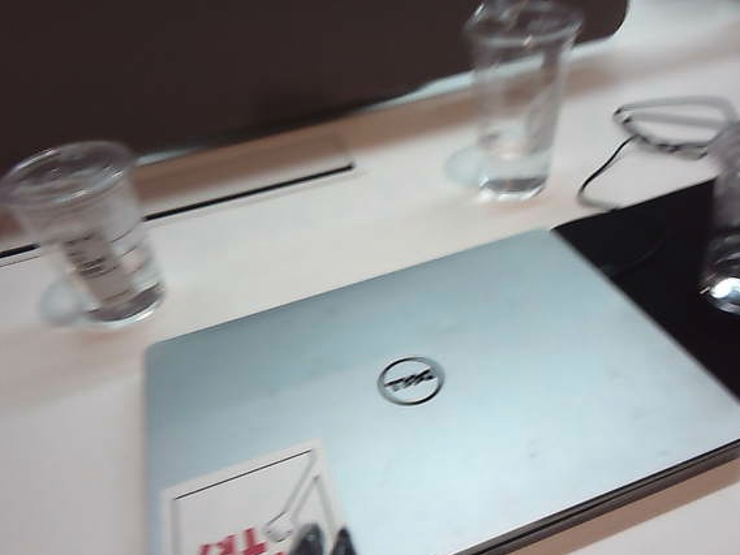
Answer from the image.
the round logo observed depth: 37.1 cm
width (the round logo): 4.1 cm
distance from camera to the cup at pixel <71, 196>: 39.8 cm
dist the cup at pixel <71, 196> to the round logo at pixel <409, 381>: 25.8 cm
